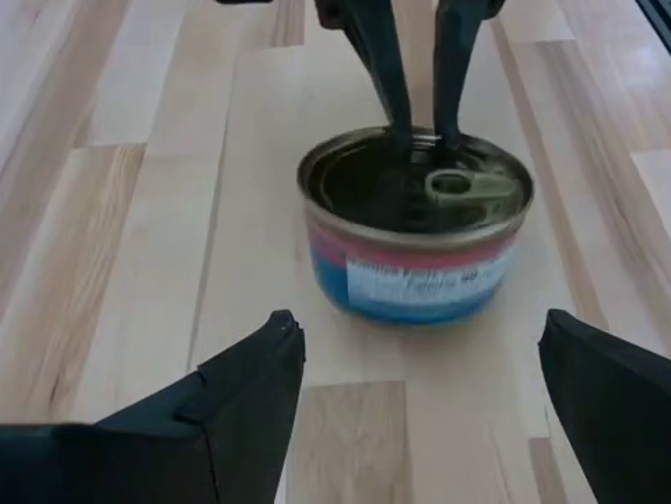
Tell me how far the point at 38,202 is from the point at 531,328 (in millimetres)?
256

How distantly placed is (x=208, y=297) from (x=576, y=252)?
0.170 meters

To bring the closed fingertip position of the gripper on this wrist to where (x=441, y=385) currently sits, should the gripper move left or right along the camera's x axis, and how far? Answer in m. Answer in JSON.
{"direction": "right", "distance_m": 0.022}

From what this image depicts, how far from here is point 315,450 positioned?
170 mm

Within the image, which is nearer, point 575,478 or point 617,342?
point 617,342

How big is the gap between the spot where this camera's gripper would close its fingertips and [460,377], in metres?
0.082

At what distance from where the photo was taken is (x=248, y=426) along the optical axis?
74mm

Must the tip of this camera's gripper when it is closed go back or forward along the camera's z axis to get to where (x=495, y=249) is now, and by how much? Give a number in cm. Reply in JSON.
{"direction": "forward", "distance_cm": 4.6}

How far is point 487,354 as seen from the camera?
181 mm

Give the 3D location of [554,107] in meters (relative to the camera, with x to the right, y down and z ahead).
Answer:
(0.127, -0.084, 0.252)

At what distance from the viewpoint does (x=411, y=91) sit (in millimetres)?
270

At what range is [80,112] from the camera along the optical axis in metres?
0.290

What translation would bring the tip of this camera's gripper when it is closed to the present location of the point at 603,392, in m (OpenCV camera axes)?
(0.027, 0.005, -0.032)

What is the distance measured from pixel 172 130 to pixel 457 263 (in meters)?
0.196

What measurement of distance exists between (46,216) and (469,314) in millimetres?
218

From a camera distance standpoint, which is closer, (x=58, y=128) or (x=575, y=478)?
(x=575, y=478)

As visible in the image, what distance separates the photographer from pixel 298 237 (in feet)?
0.731

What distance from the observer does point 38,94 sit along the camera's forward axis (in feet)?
0.995

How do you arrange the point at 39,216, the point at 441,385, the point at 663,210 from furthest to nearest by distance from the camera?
the point at 39,216, the point at 663,210, the point at 441,385

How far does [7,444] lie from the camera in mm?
38

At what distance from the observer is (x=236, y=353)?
0.084 metres

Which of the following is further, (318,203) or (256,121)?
(256,121)

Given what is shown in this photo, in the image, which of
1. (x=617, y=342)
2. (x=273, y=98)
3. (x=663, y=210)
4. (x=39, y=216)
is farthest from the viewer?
(x=273, y=98)

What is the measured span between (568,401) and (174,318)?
0.168m

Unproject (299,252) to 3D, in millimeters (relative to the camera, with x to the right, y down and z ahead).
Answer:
(-16, 0, 218)

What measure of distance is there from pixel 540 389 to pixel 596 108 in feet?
0.564

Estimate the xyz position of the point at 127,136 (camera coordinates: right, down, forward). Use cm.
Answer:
(-11.9, -6.7, 27.4)
